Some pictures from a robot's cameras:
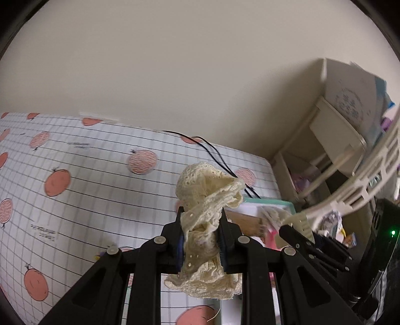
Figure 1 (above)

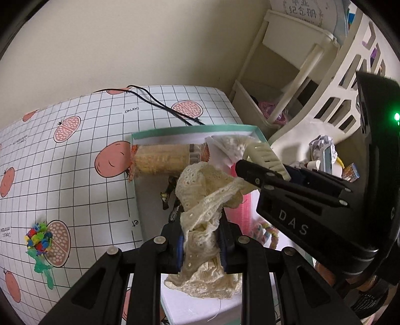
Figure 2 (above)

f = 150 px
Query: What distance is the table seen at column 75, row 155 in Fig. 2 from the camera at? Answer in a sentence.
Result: Its depth is about 19.7 cm.
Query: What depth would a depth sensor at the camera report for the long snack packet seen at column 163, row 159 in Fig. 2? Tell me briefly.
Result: Somewhere near 16.9 cm.
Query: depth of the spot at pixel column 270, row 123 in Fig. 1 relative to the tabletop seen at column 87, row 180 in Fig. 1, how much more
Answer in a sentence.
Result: The spot at pixel column 270, row 123 in Fig. 1 sits 21.3 cm further back.
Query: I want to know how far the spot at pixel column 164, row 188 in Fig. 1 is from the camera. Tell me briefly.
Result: Roughly 29.5 cm.
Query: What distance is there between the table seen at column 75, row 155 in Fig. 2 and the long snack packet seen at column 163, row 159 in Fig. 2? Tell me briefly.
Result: Looks like 17.1 cm.
